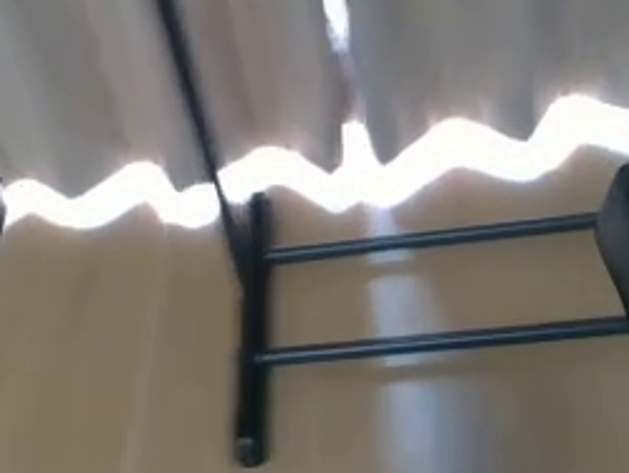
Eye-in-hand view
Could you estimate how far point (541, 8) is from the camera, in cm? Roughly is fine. Roughly 96 centimeters
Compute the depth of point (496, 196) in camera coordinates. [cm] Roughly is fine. Roughly 104 centimeters
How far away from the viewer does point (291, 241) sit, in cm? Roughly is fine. Roughly 105 centimeters
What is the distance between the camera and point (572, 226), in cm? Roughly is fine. Roughly 99 centimeters
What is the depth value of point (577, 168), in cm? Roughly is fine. Roughly 105 centimeters
